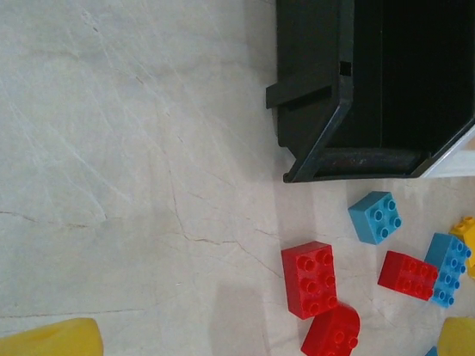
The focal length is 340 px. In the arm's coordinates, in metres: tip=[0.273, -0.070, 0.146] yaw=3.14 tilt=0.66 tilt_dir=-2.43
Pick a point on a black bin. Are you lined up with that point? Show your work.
Black bin: pixel (376, 94)
Where the gripper would land if it went straight down: (160, 258)
Offset right in the image ~ 0.174 m
Offset up in the image ~ 0.119 m
Image right, in the arm's axes = (cos(yaw), sin(yaw)) = (cos(3.14), sin(3.14)) = (-1.000, 0.002)
Image up, in the arm's axes = (-sin(yaw), cos(yaw)) = (-0.002, -1.000)
Move = offset right * image right + offset up * image up = 0.174 * (-1.000, 0.002) + 0.119 * (-0.002, -1.000) = (-0.174, -0.119) m
Target = tip + move = (0.273, -0.070) + (-0.174, -0.119) = (0.099, -0.189) m
Distance to move = sqrt((-0.174)**2 + (-0.119)**2) = 0.211 m
Lined up (within 0.02 m)? 0.211 >= 0.02, so no
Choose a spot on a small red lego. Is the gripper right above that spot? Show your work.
Small red lego: pixel (408, 275)
Where the gripper would land if it went straight down: (160, 258)
Offset right in the image ~ 0.199 m
Offset up in the image ~ -0.033 m
Image right, in the arm's axes = (cos(yaw), sin(yaw)) = (cos(3.14), sin(3.14)) = (-1.000, 0.002)
Image up, in the arm's axes = (-sin(yaw), cos(yaw)) = (-0.002, -1.000)
Move = offset right * image right + offset up * image up = 0.199 * (-1.000, 0.002) + (-0.033) * (-0.002, -1.000) = (-0.199, 0.033) m
Target = tip + move = (0.273, -0.070) + (-0.199, 0.033) = (0.074, -0.037) m
Distance to move = sqrt((-0.199)**2 + 0.033**2) = 0.202 m
Lined up (within 0.02 m)? 0.202 >= 0.02, so no
